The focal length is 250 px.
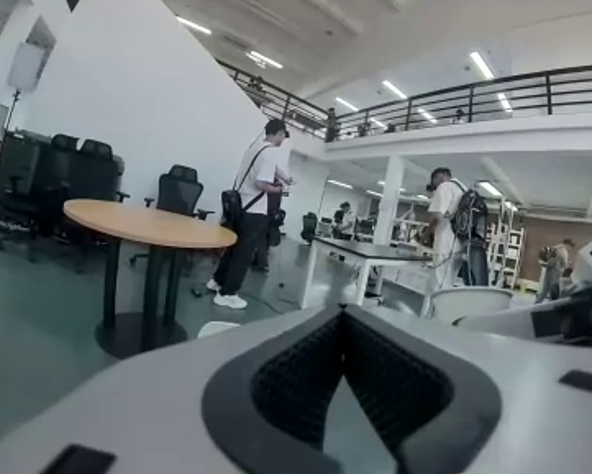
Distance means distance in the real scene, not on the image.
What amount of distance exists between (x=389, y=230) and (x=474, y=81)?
4.85 metres

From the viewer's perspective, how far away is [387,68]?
15.050ft

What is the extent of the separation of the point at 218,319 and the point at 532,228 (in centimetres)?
787.8

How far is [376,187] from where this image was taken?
577.2 cm

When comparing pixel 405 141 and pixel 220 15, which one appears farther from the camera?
pixel 220 15

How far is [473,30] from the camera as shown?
112.80 inches

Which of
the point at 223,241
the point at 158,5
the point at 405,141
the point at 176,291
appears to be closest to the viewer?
the point at 223,241

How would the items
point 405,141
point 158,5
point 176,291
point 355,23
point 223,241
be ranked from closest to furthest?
1. point 223,241
2. point 176,291
3. point 158,5
4. point 405,141
5. point 355,23

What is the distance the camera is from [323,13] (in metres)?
4.63

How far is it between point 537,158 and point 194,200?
181.77 inches

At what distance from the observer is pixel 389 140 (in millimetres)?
4007

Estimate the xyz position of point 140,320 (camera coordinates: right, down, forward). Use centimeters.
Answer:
(-104.2, 58.1, 157.5)

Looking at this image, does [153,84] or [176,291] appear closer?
[176,291]

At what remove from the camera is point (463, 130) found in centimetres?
289.6

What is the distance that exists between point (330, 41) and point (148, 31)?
5.10 m

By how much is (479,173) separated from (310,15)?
5621mm

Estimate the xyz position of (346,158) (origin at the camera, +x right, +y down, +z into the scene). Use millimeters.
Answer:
(1063, -1665, 4997)

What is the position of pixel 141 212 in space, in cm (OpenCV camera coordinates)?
(-99.3, -12.8, 151.0)

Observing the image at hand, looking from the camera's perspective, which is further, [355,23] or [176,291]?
[355,23]

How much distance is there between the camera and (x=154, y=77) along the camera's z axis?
2.70 m

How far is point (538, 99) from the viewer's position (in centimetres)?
213.4

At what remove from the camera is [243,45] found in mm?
6162

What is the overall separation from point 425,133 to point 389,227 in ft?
5.64
